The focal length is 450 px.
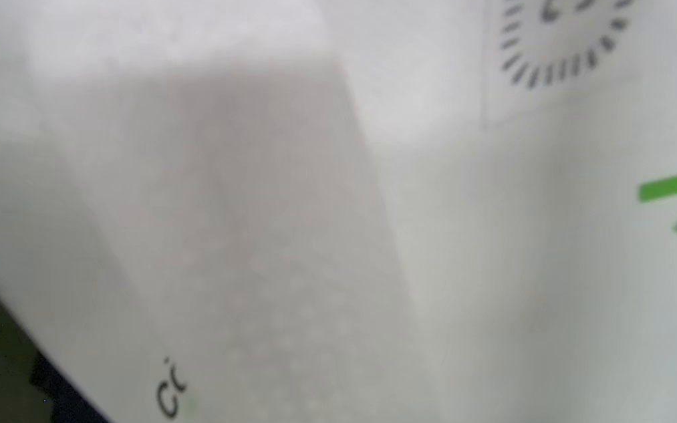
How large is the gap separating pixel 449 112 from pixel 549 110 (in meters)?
0.017

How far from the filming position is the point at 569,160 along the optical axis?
0.087m

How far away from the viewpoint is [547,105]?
8.5 centimetres

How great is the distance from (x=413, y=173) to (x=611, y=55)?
1.43 inches

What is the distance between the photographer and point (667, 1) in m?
0.086

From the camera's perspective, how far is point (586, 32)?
0.083 meters

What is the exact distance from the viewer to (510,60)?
0.269 feet

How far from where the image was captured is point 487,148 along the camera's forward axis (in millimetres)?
84

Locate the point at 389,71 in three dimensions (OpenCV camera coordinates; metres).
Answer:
(0.007, -0.020, 0.073)

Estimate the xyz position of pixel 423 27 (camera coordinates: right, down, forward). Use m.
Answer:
(0.012, -0.026, 0.075)

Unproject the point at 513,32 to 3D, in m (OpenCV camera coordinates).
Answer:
(0.027, -0.026, 0.081)

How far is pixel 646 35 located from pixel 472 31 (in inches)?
1.15

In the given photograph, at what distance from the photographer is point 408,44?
7.4 cm

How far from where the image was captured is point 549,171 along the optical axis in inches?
3.42

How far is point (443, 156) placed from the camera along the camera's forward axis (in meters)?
0.081

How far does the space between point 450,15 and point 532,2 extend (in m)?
0.013
